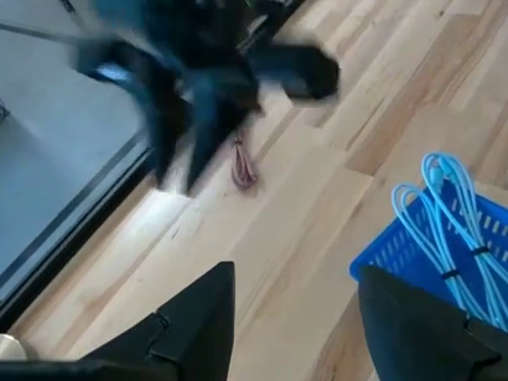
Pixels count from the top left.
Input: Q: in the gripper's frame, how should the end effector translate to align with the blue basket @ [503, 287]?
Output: right 18.4 centimetres / down 10.5 centimetres
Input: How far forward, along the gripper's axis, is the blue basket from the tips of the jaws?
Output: about 18.2 centimetres
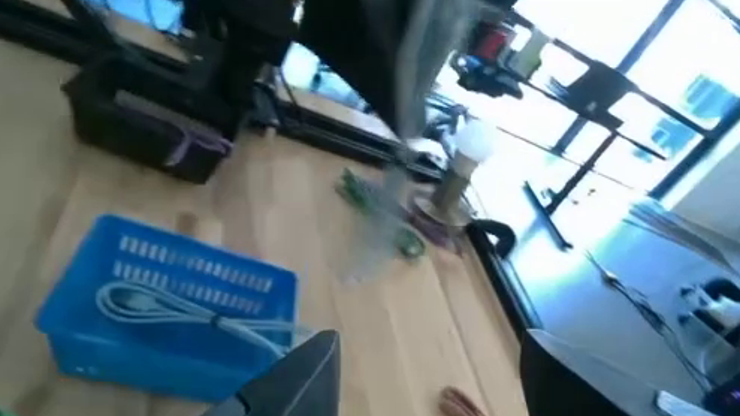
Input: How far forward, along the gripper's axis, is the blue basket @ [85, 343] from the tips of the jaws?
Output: about 16.1 centimetres
